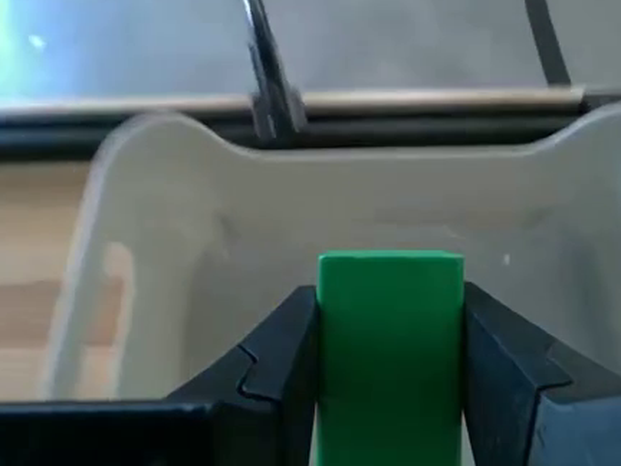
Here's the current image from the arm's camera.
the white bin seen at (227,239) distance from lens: 232 millimetres.
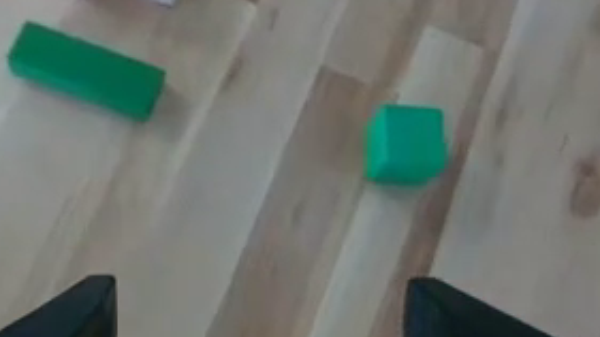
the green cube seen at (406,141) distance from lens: 337 millimetres.
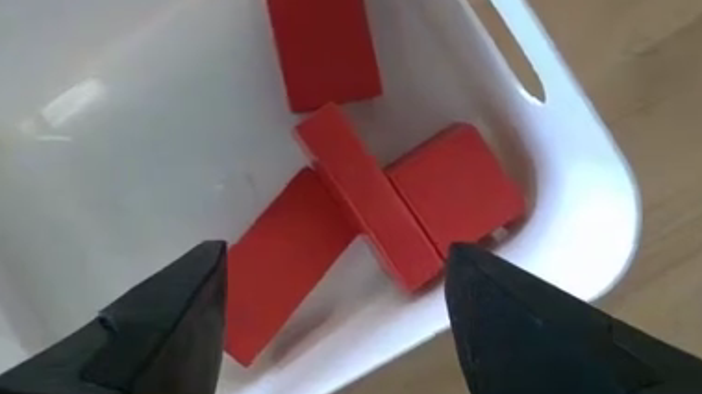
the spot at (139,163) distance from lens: 216 millimetres.
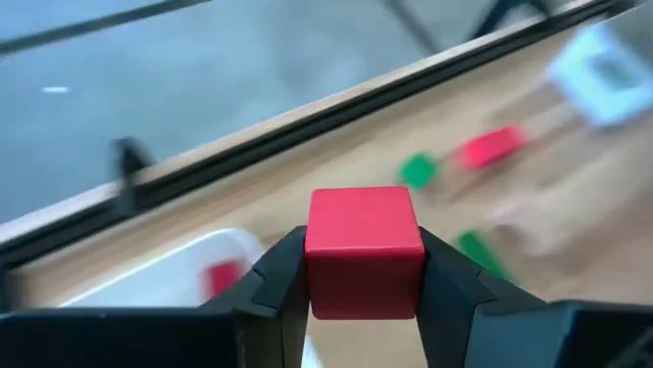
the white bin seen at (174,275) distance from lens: 278 millimetres.
